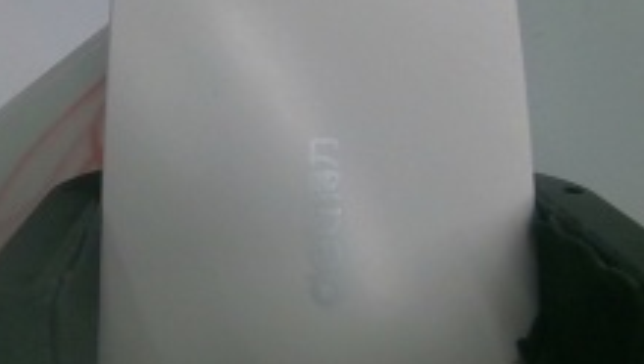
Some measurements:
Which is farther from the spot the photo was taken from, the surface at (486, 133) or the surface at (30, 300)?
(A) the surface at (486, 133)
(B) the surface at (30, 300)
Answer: A
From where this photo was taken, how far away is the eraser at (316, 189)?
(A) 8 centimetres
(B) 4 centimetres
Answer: A
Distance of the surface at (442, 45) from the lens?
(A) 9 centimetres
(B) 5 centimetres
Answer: A
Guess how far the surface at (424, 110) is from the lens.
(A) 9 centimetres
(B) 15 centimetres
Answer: A
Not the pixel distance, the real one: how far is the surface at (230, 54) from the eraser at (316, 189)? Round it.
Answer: 2 centimetres
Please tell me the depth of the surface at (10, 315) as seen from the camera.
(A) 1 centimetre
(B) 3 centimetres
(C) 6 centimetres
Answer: C
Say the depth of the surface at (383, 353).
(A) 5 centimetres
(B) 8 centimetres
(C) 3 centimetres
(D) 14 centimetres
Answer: B
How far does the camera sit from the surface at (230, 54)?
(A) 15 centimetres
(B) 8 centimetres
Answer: B
